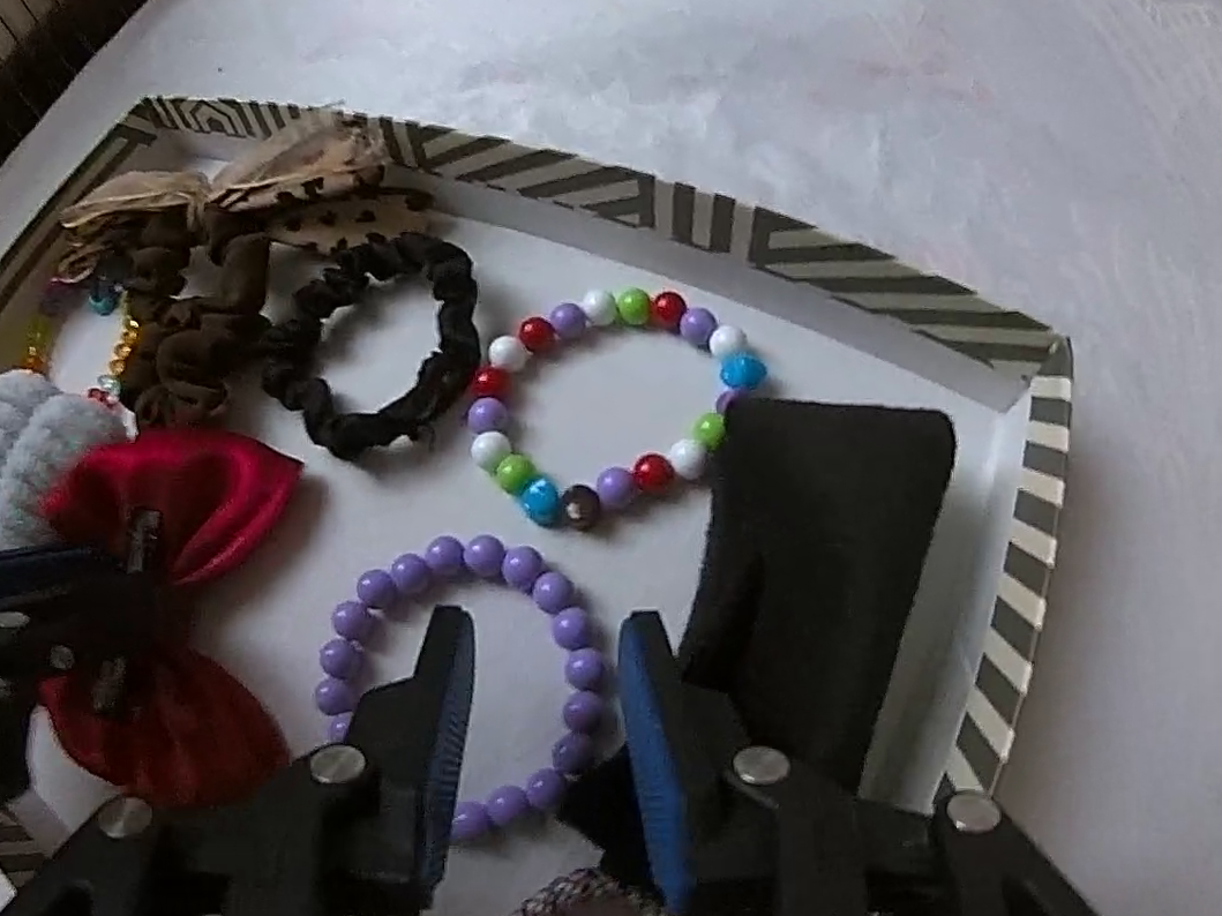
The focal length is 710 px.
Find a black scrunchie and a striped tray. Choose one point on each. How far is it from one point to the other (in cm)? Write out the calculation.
Black scrunchie: at (290, 344), depth ≈ 19.0 cm
Striped tray: at (482, 172), depth ≈ 18.9 cm
Gap across the image ≈ 7.3 cm
Depth gap = 19.0 − 18.9 = 0.1 cm
Distance = √(gap across the image² + depth gap²) = √(7.3² + 0.1²) = 7.3 cm
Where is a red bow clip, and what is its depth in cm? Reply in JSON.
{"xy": [187, 735], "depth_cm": 14.1}
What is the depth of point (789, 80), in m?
0.204
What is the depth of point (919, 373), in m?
0.163
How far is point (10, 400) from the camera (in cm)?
15.9
